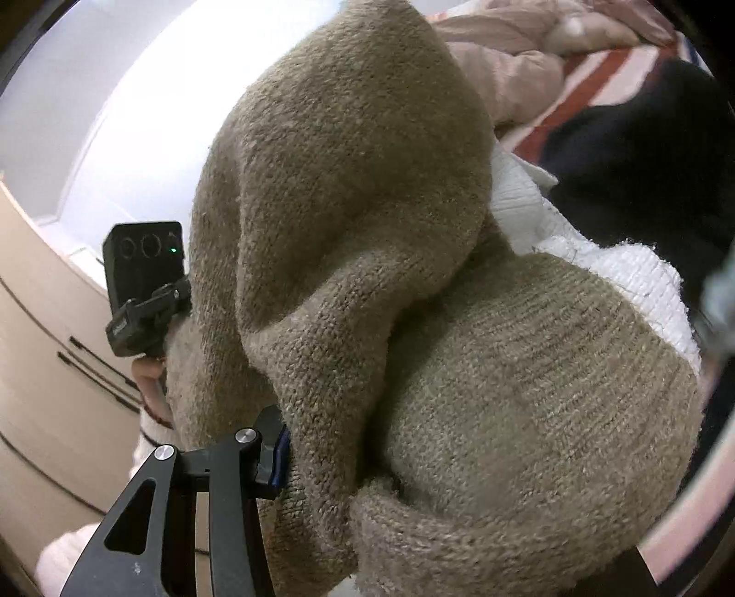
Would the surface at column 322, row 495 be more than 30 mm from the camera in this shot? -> yes
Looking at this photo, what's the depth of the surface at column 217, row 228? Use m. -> Roughly 0.12 m.
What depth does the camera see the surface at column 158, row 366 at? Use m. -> That's 0.18 m.
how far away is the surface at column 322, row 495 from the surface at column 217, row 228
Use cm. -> Approximately 12 cm.
